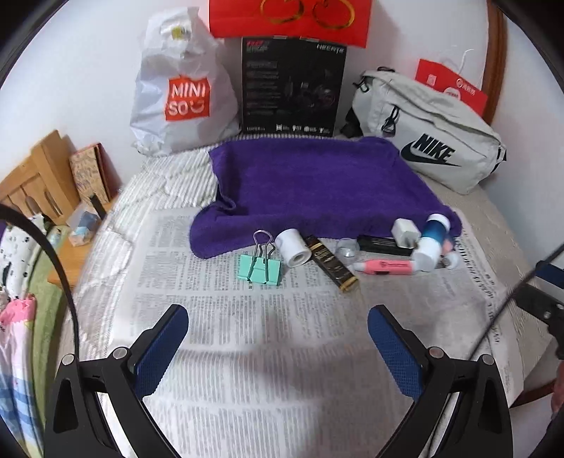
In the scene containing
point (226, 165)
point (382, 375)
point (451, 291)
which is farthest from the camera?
point (226, 165)

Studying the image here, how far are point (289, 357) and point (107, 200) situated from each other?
763mm

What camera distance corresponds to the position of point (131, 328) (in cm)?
17.4

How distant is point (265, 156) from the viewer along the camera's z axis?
1.187 feet

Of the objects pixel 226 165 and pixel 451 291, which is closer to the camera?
pixel 451 291

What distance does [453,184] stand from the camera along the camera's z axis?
14.06 inches

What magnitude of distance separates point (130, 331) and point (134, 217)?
18.3 cm

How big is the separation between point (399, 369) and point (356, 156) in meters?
0.396

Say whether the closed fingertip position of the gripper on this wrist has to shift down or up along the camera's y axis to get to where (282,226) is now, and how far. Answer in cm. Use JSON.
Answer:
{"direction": "up", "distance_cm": 5.5}

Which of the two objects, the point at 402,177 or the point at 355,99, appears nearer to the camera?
the point at 402,177

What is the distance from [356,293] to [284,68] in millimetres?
426

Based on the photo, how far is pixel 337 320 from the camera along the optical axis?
0.194m

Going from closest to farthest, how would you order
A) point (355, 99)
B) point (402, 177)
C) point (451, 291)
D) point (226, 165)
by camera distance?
point (451, 291), point (226, 165), point (402, 177), point (355, 99)

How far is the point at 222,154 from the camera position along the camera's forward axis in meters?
0.321

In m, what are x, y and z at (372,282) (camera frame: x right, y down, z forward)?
(0.105, 0.042, 0.223)

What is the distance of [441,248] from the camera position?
21.5 cm

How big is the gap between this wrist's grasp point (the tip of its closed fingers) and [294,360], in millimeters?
76

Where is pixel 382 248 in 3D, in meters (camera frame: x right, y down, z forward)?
(0.127, 0.004, 0.244)

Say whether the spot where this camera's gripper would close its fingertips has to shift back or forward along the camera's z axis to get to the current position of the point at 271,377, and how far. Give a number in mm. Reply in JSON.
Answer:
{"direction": "forward", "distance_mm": 25}

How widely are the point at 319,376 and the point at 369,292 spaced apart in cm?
10.5

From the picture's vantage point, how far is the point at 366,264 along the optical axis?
227 millimetres

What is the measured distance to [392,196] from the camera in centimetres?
31.9

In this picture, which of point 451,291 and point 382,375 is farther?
point 451,291

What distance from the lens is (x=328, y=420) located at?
13.1 centimetres

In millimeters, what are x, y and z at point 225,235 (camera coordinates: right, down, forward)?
(-58, -10, 231)

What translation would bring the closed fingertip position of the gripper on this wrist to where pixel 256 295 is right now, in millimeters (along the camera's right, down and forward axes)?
(-21, 16, 80)

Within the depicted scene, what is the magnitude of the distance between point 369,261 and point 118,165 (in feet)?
2.533
